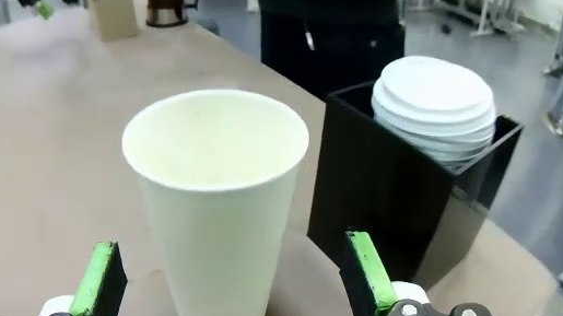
I need the black box at (422, 211) at the cup. Do I move it left or right in the picture? Answer in JSON. Answer: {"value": "left"}
In the image, going from the black box at (422, 211) to the cup, is the direction up or down? Answer in JSON. Answer: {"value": "up"}
